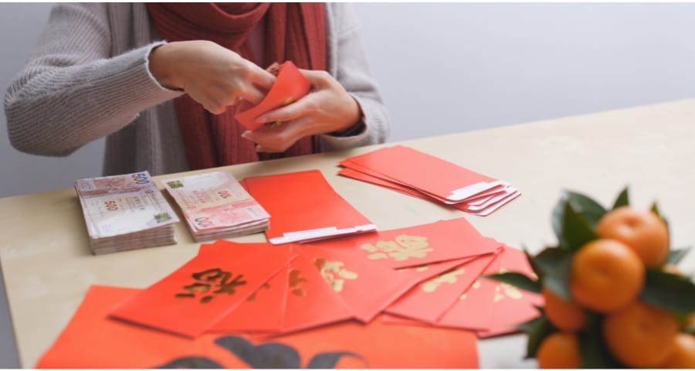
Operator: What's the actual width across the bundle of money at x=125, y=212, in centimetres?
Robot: roughly 7.7 cm
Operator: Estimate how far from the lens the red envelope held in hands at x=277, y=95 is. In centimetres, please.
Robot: roughly 108.0 cm
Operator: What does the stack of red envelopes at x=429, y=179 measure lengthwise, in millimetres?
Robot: roughly 180 mm
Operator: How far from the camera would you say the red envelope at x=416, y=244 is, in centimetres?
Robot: roughly 93.7 cm
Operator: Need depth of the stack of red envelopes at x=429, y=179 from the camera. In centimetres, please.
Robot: roughly 107.4 cm
